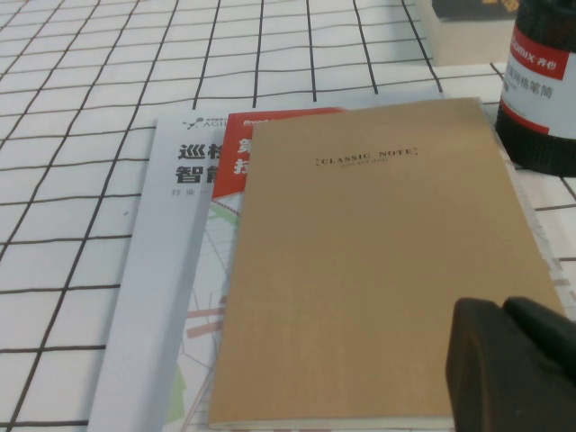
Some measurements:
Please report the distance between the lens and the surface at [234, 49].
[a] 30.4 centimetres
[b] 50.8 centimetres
b
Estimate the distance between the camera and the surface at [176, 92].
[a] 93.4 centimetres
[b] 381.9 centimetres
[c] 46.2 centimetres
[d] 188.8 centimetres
c
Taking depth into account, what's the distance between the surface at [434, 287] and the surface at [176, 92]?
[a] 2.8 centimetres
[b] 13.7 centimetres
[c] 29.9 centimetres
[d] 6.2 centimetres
c
